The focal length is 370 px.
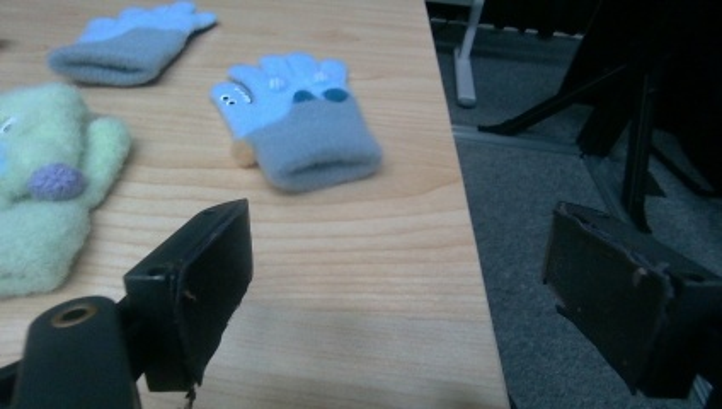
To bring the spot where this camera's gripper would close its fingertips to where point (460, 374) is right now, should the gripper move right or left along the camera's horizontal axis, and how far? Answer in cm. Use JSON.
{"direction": "right", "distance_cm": 2.4}

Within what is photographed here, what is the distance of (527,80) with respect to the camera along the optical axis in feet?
5.26

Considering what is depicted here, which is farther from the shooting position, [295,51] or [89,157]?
[295,51]

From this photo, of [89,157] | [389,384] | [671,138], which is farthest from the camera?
[671,138]

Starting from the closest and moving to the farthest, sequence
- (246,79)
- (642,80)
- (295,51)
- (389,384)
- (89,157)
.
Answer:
(389,384) < (89,157) < (246,79) < (295,51) < (642,80)

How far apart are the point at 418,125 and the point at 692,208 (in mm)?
1269

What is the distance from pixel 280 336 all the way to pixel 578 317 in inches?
3.50

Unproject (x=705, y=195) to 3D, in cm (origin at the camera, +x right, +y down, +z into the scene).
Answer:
(104.6, -2.7, 111.3)

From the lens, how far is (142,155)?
0.598ft

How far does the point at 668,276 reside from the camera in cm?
6.1

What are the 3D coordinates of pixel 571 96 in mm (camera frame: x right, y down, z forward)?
(656, -335, 1143)

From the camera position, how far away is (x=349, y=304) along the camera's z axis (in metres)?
0.13

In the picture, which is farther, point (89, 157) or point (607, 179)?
point (607, 179)

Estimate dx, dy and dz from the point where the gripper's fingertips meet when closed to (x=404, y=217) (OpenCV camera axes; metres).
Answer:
(0.011, -0.001, 0.053)

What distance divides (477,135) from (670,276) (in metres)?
1.28

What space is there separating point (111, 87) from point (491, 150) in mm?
1183

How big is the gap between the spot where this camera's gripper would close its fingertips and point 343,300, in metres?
0.04

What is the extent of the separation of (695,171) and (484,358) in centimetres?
144.1

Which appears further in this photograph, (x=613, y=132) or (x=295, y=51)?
(x=613, y=132)

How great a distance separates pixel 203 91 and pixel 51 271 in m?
0.14

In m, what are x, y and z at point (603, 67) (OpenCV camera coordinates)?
(0.778, -0.437, 1.174)

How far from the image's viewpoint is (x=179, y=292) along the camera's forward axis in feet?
0.20

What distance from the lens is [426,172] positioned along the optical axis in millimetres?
187

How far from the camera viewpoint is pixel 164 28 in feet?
0.85

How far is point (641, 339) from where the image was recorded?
6.5 cm

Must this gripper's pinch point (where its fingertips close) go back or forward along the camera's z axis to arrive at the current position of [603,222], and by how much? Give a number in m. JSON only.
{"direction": "back", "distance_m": 0.033}

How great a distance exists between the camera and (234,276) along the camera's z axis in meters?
0.08
